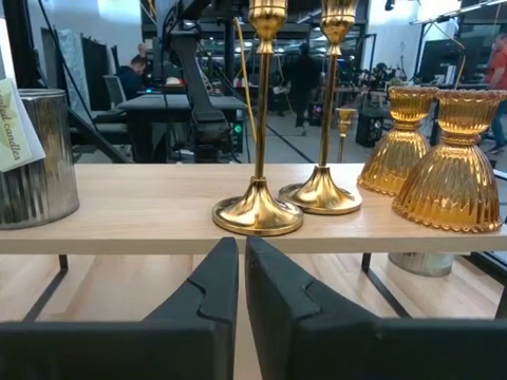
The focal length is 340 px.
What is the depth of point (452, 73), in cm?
358.5
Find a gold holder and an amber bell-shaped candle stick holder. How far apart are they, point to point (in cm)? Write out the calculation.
Gold holder: pixel (250, 214), depth ≈ 23.5 cm
Amber bell-shaped candle stick holder: pixel (448, 196), depth ≈ 23.6 cm
Offset across the image ≈ 13.8 cm
Depth offset = 23.6 - 23.5 = 0.1 cm
Distance = √(offset across the image² + depth offset²) = √(13.8² + 0.1²) = 13.8 cm
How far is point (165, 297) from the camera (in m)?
0.399
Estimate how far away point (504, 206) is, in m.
0.247
